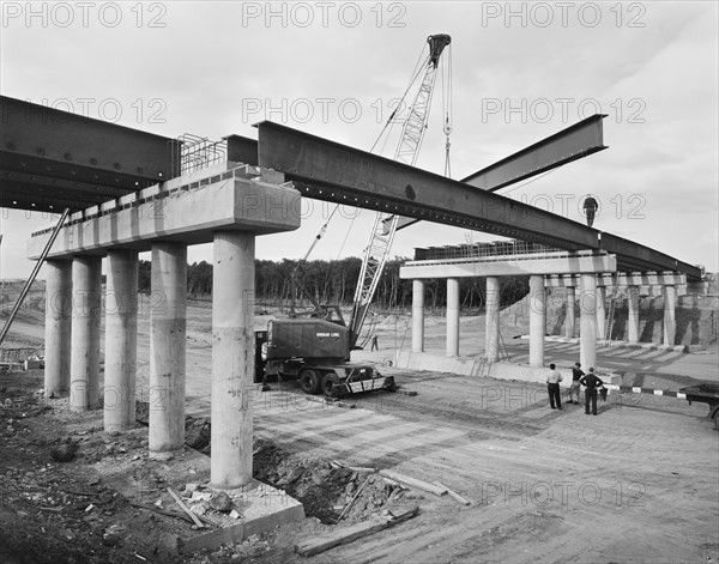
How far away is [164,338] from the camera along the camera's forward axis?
11320 mm

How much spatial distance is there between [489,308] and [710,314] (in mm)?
26903

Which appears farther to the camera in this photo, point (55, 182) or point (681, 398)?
point (681, 398)

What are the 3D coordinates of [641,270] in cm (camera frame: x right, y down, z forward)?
(1900, -81, 3456)

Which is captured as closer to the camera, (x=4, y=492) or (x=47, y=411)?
(x=4, y=492)

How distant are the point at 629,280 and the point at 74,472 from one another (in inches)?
1469

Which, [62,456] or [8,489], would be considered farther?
[62,456]

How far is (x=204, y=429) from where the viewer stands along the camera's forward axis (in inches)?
546

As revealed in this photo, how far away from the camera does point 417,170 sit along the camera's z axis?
44.7 ft

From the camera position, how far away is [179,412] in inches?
450

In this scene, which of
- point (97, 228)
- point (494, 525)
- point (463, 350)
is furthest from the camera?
point (463, 350)

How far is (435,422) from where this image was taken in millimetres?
15328

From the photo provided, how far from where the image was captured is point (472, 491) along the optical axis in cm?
961

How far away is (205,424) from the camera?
1419cm

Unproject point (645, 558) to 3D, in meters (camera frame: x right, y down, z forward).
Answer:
(3.96, 3.84, 7.11)

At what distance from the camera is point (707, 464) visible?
11.6 meters

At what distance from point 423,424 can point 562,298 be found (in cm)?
4368

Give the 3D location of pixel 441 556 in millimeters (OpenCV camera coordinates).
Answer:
(1136, 3797, 7102)

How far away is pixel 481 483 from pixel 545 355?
26718mm

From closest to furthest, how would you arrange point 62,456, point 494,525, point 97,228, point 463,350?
point 494,525 → point 62,456 → point 97,228 → point 463,350

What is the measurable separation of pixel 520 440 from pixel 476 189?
23.9 ft

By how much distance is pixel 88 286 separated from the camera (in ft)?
51.7

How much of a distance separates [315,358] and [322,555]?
12.7m
